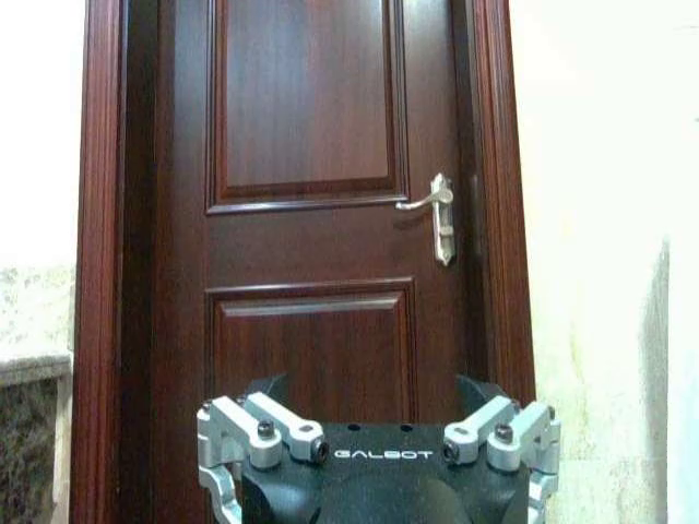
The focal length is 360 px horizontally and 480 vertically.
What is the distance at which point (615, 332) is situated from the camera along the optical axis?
1.990 feet

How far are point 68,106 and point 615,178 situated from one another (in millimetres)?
1026

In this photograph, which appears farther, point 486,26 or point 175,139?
point 175,139

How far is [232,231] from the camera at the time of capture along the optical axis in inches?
29.06

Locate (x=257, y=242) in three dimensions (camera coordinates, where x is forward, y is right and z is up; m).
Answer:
(0.736, -0.202, 0.038)

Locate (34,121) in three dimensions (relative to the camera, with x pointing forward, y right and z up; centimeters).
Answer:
(67.0, -61.0, 20.8)

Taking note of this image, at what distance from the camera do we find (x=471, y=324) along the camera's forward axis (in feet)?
2.261

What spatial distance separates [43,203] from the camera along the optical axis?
0.651 m

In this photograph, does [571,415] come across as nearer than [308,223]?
Yes

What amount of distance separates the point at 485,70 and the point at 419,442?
651 mm

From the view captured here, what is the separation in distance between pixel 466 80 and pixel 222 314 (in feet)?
1.987

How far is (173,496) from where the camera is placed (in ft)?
2.287

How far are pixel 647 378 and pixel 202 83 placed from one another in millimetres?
957

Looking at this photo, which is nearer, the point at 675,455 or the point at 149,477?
the point at 675,455

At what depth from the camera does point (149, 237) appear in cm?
71.6

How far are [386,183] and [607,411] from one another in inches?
19.82

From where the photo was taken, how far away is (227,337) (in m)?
0.723

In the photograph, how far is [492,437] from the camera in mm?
127

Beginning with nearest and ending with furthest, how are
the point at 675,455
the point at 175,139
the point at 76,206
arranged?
the point at 675,455, the point at 76,206, the point at 175,139

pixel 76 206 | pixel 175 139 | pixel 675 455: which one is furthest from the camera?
pixel 175 139

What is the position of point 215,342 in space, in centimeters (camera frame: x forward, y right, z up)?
(72.2, -28.3, -11.6)

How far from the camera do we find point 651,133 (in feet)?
2.077

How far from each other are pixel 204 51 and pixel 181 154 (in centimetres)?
18.1
